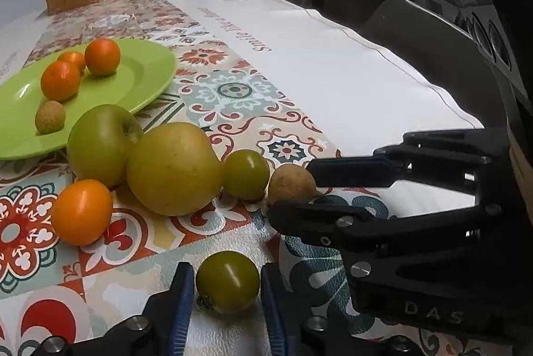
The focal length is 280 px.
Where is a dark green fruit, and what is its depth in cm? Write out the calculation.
Location: (227, 286)
Opposite edges: (227, 250), (227, 314)
Span in pixels = 314 − 250 = 64 px
Physical span ≈ 2.8 cm
Distance = focal length × physical span ÷ span in pixels = 280 × 2.8 ÷ 64 = 12.2 cm
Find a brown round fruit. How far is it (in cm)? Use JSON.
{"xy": [290, 185], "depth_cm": 14.8}
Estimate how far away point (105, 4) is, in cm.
56.6
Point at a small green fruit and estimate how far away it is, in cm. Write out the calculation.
Location: (244, 174)
Opposite edges: (237, 199), (252, 150)
Span in pixels = √((252 − 237)² + (199 − 150)²) = 51 px
Physical span ≈ 3.0 cm
Distance = focal length × physical span ÷ span in pixels = 280 × 3.0 ÷ 51 = 16.5 cm
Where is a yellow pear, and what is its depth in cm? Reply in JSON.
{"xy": [172, 169], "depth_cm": 13.1}
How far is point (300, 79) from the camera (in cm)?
28.0
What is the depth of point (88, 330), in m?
0.116
